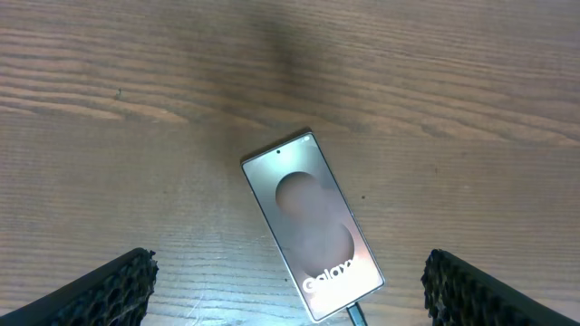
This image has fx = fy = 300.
Kindly provide the distance between point (139, 294) and point (222, 239). In inches, please. Answer: 7.2 in
Point (10, 244) nearer to the lens than point (139, 294)? Write 1 for yes and 0 for no. Answer: 0
is point (318, 43) further away than 25 in from cam
Write 1 for yes and 0 for no. Answer: 0
Estimate the camera's range to point (208, 97). In inches, please. Answer: 11.3 in
Please compare point (138, 259) and point (347, 71) and say which is nearer to the camera. Answer: point (138, 259)
what depth is point (222, 239) at
In inches, please. Answer: 10.7 in
How far do you reckon point (347, 71) is from point (208, 97) in inches? Answer: 5.7 in
